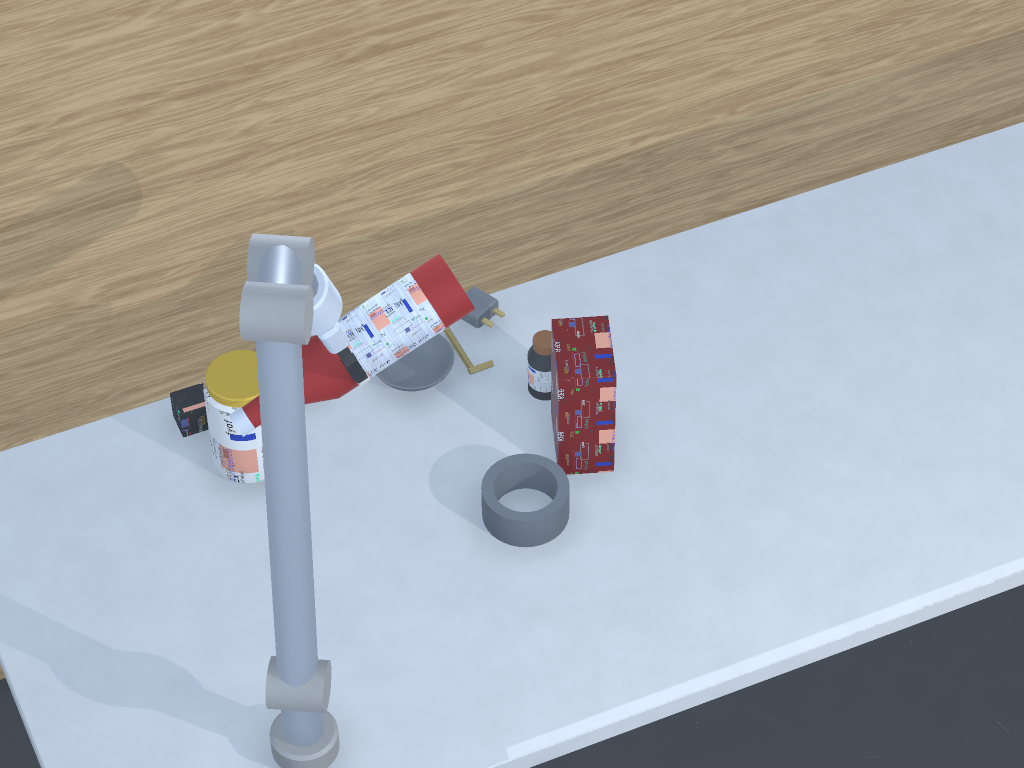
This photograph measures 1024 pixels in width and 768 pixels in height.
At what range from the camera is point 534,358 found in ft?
11.326

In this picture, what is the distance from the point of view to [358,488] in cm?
340.5

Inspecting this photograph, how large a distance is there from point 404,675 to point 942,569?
0.640 metres

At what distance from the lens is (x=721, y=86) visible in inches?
159.31

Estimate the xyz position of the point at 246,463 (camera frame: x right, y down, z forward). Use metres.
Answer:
(-0.315, 0.094, 3.377)

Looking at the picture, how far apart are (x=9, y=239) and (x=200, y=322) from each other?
1.154 ft

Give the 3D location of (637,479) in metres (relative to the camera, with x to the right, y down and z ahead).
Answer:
(0.150, 0.114, 3.410)

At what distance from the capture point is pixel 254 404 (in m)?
3.234

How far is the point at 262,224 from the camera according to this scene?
385.9 centimetres

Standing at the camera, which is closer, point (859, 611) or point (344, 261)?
point (859, 611)

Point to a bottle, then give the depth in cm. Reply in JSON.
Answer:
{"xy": [540, 366], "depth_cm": 345.2}

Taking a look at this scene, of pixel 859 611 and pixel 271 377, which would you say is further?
pixel 859 611

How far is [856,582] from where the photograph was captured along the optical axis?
330.2cm

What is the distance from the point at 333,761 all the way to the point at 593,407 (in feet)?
1.710

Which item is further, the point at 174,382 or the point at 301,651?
the point at 174,382

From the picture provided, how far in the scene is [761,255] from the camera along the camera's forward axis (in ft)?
12.008

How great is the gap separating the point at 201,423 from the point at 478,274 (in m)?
0.763

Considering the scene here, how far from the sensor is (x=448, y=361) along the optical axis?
3.516 metres
